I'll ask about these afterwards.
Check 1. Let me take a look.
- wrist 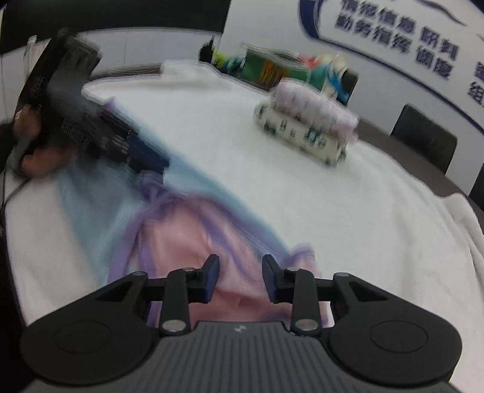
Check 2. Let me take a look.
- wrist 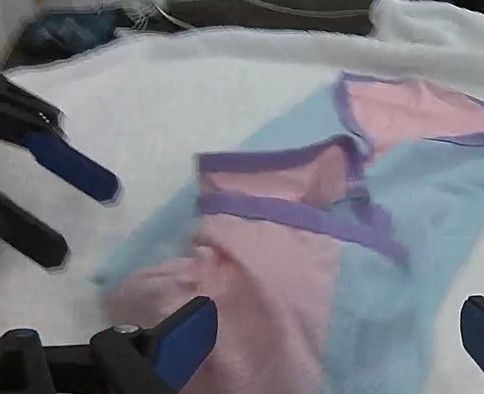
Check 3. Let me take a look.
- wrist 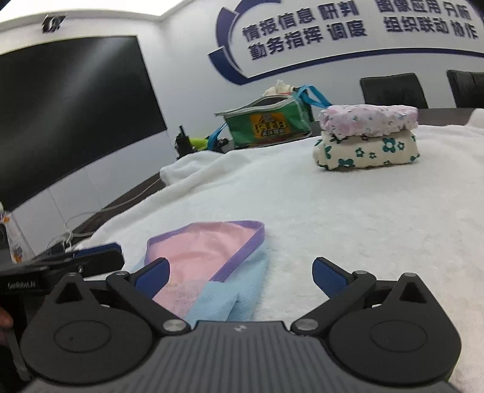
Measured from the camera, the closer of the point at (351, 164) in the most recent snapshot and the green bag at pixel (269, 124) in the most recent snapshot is the point at (351, 164) in the most recent snapshot.
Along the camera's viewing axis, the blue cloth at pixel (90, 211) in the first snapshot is eighteen centimetres out.
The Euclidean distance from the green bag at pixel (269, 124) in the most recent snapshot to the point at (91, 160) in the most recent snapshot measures one hundred eighty centimetres.
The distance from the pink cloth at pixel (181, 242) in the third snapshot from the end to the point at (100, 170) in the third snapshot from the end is fifteen centimetres.
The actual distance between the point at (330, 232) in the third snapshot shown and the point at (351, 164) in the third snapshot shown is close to seventeen centimetres.
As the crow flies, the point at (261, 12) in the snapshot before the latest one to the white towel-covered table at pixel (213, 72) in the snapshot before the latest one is thirty centimetres.
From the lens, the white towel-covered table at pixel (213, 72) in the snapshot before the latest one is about forty-eight centimetres away.
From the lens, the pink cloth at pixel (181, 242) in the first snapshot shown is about sixteen centimetres away.
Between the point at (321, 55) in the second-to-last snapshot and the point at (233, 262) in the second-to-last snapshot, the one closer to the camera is the point at (233, 262) in the second-to-last snapshot.
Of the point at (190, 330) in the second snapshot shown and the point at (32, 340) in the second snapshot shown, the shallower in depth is the point at (32, 340) in the second snapshot shown.
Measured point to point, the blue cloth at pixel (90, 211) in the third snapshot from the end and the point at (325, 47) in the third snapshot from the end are two hundred eighty centimetres apart.
